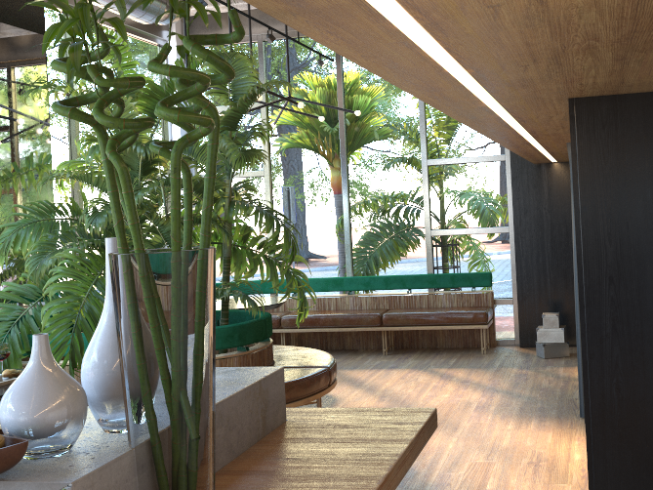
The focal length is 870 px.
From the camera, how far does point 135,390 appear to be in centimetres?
165

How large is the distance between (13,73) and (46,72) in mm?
452

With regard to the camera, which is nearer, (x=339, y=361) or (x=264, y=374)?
(x=264, y=374)

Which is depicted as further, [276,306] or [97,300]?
[276,306]

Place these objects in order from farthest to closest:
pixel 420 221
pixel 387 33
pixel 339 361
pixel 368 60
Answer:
pixel 420 221, pixel 339 361, pixel 368 60, pixel 387 33

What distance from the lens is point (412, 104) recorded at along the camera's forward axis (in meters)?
9.97

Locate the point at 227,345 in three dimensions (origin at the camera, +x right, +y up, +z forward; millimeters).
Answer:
(-696, -710, 6289)

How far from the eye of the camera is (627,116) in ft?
10.9

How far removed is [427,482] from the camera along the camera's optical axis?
514 centimetres

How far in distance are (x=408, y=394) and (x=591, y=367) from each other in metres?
4.22

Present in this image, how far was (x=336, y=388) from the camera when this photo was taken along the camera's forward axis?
7.99 metres

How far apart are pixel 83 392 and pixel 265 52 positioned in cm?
917

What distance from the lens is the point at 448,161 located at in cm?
982

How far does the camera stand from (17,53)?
23.9 ft

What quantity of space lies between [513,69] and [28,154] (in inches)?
224

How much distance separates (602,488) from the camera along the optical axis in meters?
3.42

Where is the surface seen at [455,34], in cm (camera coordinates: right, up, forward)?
(30, 49, 200)

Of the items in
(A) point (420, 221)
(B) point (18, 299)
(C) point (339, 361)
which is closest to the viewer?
(B) point (18, 299)

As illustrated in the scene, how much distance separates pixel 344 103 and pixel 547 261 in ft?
9.82

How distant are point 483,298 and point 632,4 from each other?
8072 millimetres

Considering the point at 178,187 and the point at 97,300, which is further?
the point at 97,300

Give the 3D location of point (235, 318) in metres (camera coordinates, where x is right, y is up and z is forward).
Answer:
(-0.74, -0.60, 7.26)

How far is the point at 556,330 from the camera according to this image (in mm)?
8742
